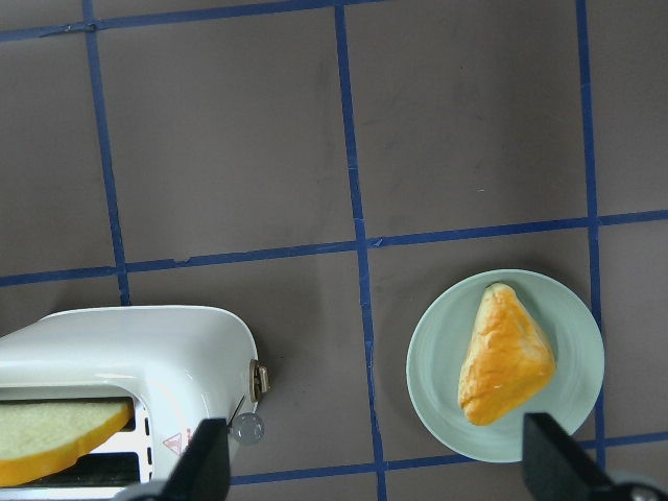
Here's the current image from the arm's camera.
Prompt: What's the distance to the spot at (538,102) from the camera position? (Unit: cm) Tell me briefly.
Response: Relative to the camera, the spot at (538,102) sits at a depth of 48 cm.

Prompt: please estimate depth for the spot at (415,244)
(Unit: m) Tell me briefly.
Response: From where the picture was taken, the spot at (415,244) is about 0.49 m away.

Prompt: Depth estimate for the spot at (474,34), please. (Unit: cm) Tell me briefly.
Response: Measured from the camera, the spot at (474,34) is 47 cm away.

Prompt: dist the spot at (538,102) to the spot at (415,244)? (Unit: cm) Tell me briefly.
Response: The straight-line distance between the spot at (538,102) and the spot at (415,244) is 19 cm.

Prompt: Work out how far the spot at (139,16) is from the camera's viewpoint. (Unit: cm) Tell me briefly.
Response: The spot at (139,16) sits 47 cm from the camera.

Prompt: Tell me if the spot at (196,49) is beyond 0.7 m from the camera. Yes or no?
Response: No

